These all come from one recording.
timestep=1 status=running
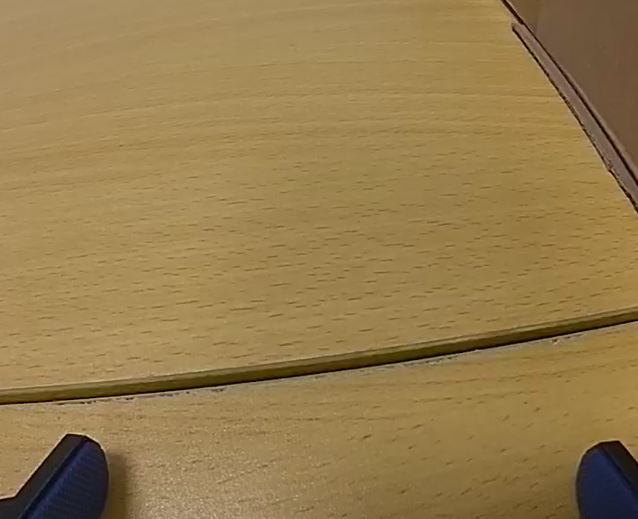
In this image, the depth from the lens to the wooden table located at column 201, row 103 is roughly 7 inches.
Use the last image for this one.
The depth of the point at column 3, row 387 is 5 inches.
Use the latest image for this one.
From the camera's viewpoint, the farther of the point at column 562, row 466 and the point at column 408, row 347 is the point at column 408, row 347.
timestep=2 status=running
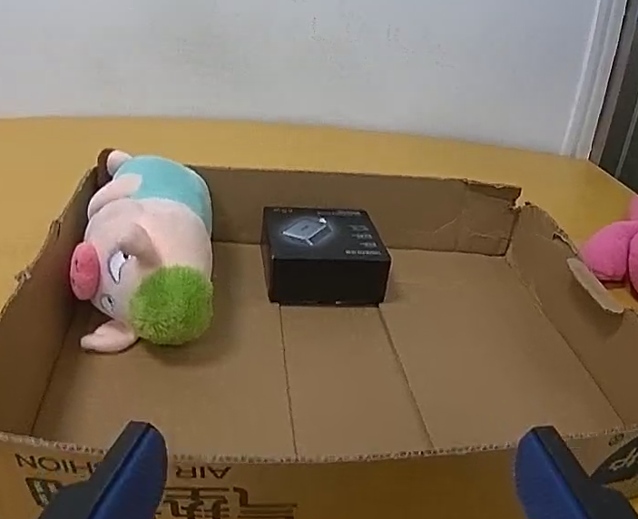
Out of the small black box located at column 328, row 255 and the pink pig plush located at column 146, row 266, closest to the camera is the pink pig plush.
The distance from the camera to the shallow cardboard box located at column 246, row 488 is 9 inches.
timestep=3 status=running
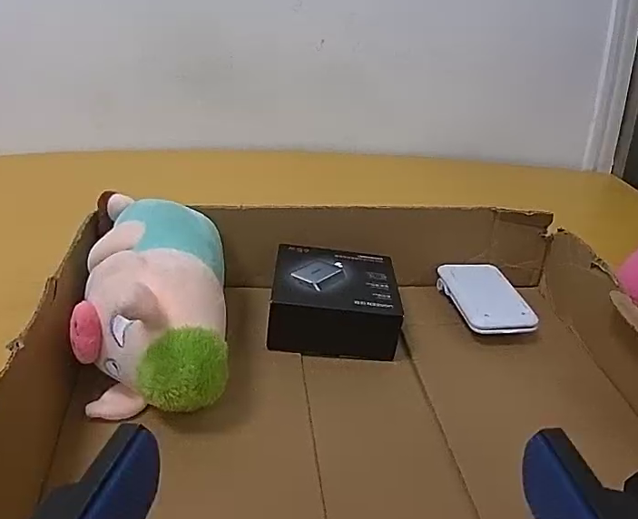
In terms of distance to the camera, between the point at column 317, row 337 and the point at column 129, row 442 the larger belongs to the point at column 317, row 337.
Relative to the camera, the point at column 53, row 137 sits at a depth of 34 inches.
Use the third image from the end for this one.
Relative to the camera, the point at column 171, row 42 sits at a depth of 9 inches.
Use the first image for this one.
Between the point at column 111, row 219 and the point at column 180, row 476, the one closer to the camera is the point at column 180, row 476.
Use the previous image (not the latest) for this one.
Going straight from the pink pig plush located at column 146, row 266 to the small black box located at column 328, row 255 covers 6 inches.
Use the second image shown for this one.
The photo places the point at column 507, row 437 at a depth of 14 inches.
